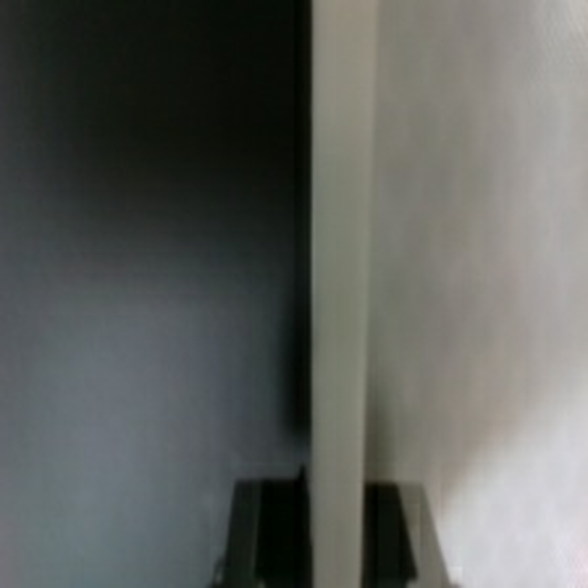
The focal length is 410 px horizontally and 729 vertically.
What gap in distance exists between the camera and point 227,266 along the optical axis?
0.305ft

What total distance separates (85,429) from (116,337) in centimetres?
1.7

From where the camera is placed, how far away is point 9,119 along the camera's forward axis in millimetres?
88

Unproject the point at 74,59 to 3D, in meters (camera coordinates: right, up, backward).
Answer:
(-0.046, 0.027, -0.085)

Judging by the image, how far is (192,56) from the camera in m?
0.085

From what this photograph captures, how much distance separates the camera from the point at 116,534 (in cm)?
10.6

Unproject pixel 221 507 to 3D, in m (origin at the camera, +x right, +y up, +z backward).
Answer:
(-0.019, -0.031, -0.106)

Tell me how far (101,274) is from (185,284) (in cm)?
1.9

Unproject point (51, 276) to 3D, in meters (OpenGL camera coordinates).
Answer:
(-0.056, 0.002, -0.094)

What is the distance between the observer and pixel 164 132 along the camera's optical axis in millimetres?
87

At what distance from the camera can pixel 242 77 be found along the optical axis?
85mm

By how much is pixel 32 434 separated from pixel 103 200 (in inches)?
1.59

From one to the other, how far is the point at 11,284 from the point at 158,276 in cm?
3.3

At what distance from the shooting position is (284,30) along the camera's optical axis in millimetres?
84

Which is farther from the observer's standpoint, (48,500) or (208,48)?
(48,500)

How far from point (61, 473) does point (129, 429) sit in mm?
20

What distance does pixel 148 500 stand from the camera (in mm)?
105

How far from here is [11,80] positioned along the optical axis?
0.086 meters

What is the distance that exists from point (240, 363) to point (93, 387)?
0.117ft

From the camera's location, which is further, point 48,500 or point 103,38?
point 48,500
